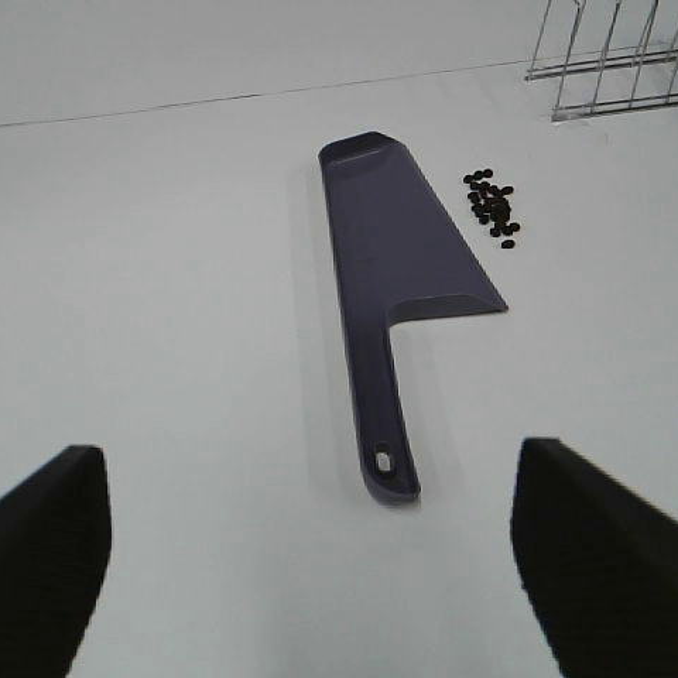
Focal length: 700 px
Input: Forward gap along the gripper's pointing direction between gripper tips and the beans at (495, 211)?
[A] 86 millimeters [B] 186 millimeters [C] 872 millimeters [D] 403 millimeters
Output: D
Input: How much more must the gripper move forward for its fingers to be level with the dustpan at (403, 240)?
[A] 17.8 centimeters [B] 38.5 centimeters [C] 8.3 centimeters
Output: B
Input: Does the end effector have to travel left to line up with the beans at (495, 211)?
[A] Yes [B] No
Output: B
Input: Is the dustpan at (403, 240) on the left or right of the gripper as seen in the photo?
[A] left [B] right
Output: B
